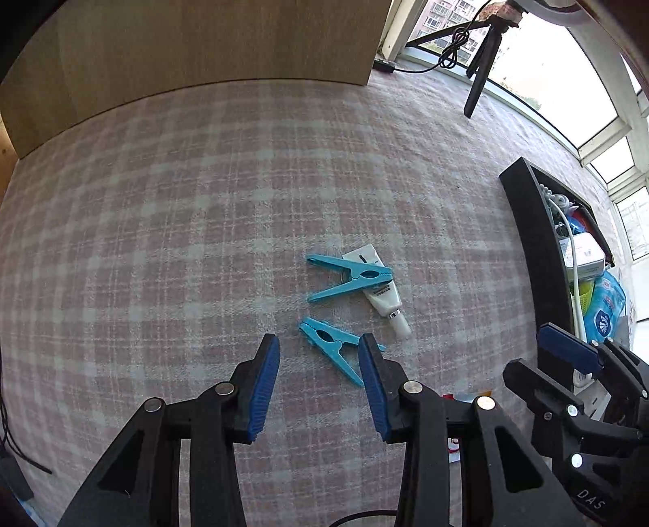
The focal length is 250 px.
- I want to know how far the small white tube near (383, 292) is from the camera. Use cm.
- Approximately 15 cm
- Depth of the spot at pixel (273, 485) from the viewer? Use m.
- Approximately 0.11 m
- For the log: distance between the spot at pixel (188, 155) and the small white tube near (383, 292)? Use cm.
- Approximately 18 cm
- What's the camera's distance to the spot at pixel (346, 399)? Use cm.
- Approximately 14 cm
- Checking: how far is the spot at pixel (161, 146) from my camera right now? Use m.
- Approximately 0.16 m
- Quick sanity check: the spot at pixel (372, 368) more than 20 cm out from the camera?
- Nope
